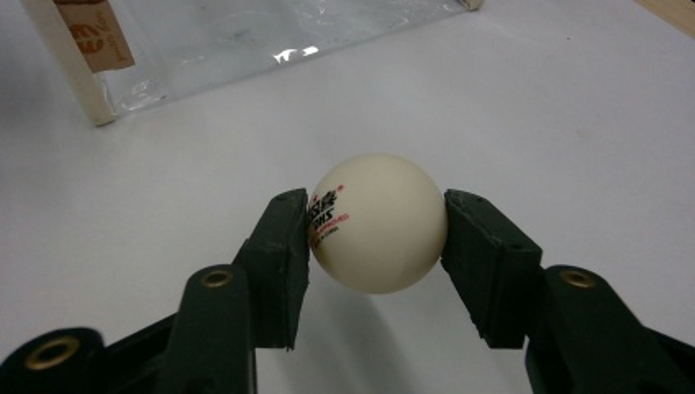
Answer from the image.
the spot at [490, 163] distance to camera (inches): 7.1
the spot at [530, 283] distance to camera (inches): 2.7
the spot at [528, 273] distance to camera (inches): 2.6
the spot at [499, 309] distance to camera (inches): 2.7
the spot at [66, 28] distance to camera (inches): 5.4
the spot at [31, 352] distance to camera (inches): 2.0
